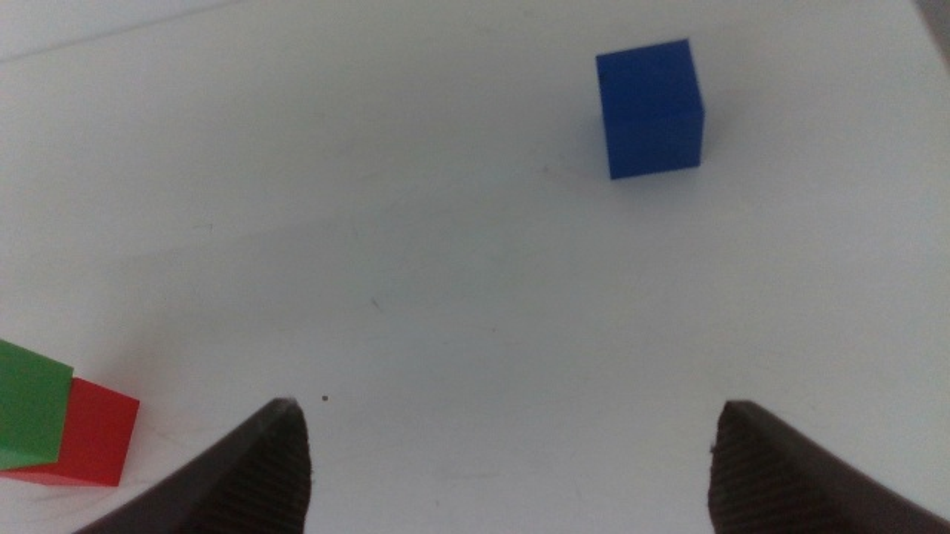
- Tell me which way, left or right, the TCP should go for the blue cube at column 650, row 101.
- Right
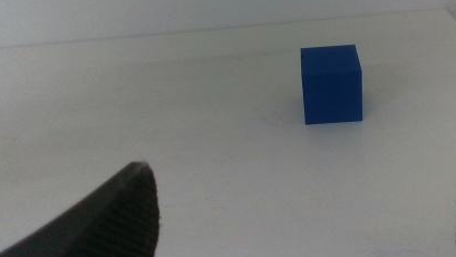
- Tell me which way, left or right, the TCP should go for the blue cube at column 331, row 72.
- Right
